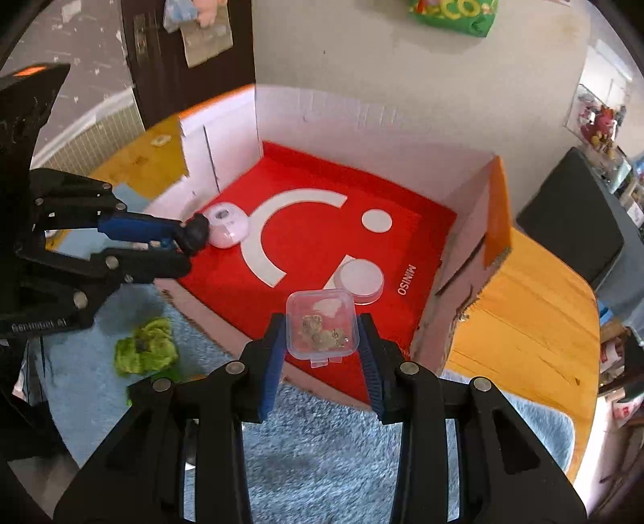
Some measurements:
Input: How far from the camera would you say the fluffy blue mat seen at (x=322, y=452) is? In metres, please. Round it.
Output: 0.13 metres
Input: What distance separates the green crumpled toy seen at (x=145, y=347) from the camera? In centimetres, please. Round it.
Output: 14 centimetres
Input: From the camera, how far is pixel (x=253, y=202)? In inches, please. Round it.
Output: 9 inches
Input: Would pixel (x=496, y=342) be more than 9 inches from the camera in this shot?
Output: no
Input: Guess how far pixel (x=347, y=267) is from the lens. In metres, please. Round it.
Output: 0.18 metres
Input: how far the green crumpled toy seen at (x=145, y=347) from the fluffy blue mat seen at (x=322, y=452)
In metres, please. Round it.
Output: 0.14 metres
